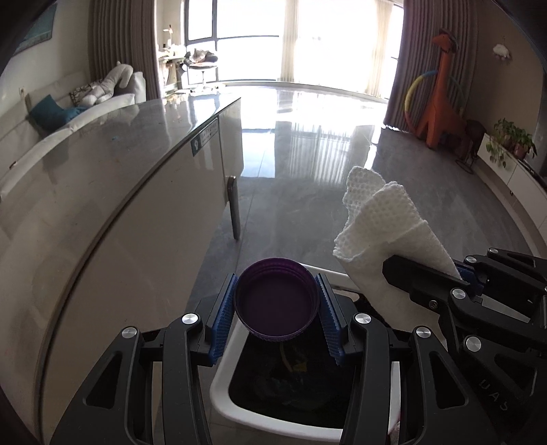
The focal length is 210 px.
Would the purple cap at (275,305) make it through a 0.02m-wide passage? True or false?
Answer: False.
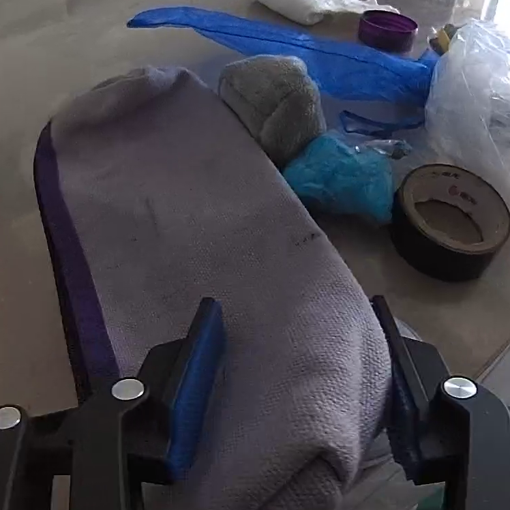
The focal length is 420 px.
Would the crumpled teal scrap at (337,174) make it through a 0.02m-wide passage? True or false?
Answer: False.
